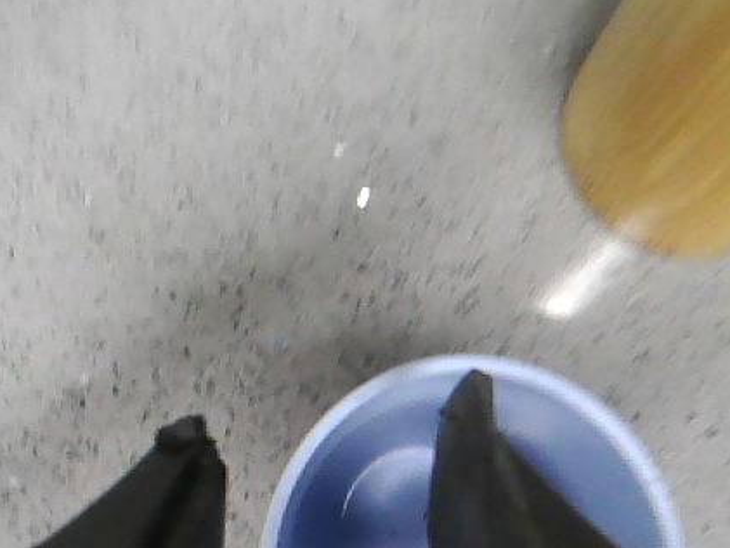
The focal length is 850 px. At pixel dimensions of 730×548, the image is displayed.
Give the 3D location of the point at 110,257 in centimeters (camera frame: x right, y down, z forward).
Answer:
(-8.2, -0.5, 27.2)

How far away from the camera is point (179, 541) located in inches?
3.67

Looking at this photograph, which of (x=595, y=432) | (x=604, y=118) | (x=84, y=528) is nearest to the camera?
(x=84, y=528)

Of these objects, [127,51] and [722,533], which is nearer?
[722,533]

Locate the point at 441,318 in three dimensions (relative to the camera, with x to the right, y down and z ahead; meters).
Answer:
(0.024, 0.014, 0.271)

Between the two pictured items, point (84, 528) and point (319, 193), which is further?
point (319, 193)

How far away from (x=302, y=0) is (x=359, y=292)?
0.103 m

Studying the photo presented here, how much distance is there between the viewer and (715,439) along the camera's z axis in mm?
265

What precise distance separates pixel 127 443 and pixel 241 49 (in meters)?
0.135

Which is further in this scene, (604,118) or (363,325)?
(363,325)

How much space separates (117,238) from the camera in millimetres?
274

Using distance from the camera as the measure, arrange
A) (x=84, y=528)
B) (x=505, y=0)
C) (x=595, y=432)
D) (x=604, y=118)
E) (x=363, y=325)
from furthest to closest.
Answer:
(x=505, y=0)
(x=363, y=325)
(x=604, y=118)
(x=595, y=432)
(x=84, y=528)

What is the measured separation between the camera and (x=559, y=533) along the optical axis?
0.088 meters

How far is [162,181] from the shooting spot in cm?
27.8

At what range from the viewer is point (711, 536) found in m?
0.258

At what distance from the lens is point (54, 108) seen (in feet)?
0.928

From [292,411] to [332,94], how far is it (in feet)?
0.349

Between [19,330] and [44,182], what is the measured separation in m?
0.049

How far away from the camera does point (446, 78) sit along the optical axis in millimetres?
288

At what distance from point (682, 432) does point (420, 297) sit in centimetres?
9.0

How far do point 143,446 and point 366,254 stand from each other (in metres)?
0.092

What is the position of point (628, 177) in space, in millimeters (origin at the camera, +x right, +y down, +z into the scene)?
(75, -27, 246)

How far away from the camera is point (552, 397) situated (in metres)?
0.162
